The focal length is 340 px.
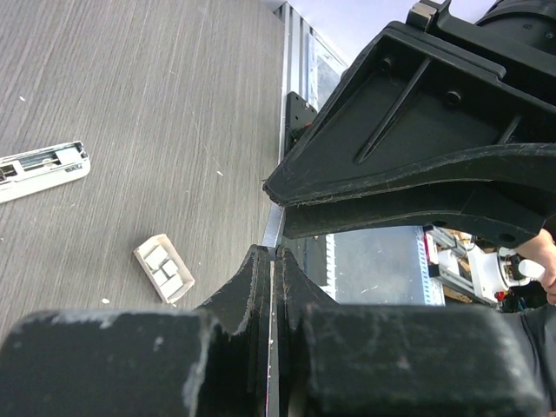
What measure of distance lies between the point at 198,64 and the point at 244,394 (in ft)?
1.40

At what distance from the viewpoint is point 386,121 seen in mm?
128

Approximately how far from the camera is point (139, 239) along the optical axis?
307 mm

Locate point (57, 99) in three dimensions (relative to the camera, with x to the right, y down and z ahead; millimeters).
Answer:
(-187, -94, 286)

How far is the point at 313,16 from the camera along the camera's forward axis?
66.2cm

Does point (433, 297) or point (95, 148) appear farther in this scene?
point (433, 297)

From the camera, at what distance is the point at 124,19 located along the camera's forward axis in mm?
358

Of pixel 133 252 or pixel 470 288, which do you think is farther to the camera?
pixel 470 288

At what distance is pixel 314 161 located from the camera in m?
0.13

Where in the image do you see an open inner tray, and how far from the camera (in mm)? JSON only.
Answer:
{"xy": [163, 268], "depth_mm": 309}

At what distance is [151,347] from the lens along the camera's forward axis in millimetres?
32

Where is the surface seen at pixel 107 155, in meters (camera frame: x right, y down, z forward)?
(-0.155, -0.050, 0.306)

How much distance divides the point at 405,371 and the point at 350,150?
10.9 centimetres

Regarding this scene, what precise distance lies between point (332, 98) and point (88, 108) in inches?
10.27

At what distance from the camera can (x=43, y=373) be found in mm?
30

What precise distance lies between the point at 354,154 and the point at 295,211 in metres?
0.04

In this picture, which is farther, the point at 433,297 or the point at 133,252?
the point at 433,297

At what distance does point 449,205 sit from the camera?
0.16m
